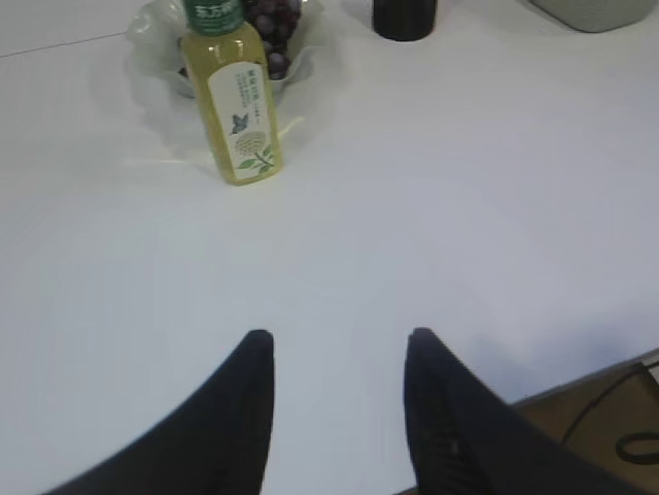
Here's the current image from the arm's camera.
[INFO] the yellow bottle seen at [222, 46] side relative to gripper (left/right): Left
[INFO] forward distance from the gripper tips along the approach axis to the yellow bottle seen at [222, 46]: 30 centimetres
[INFO] fingers-to-yellow bottle seen at [222, 46] vertical offset, tool frame: Up 6 centimetres
